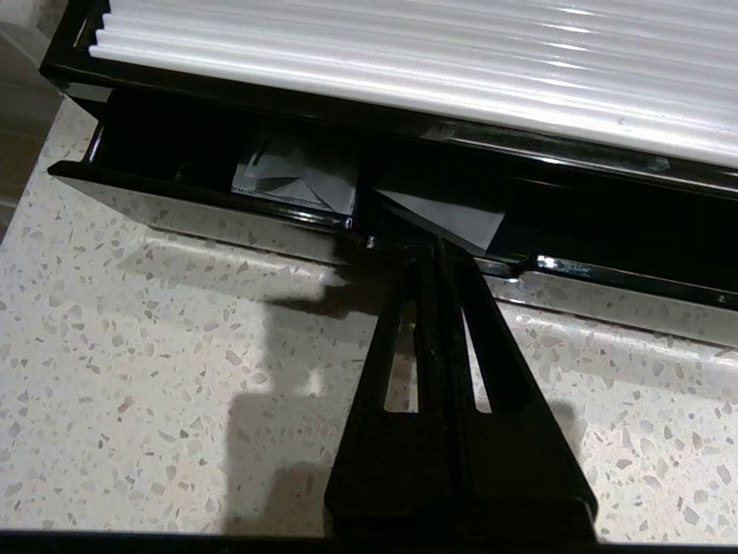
| depth separation the surface at (477, 85) to the surface at (625, 315) | 24 mm |
| closest to lens, the surface at (148, 413) or the surface at (297, 148) | the surface at (297, 148) |
| the surface at (169, 82) depth estimate | 124 mm |
| depth to the surface at (34, 440) | 176 mm |
| point-to-point distance the surface at (169, 82)–the surface at (148, 413) | 110 mm |
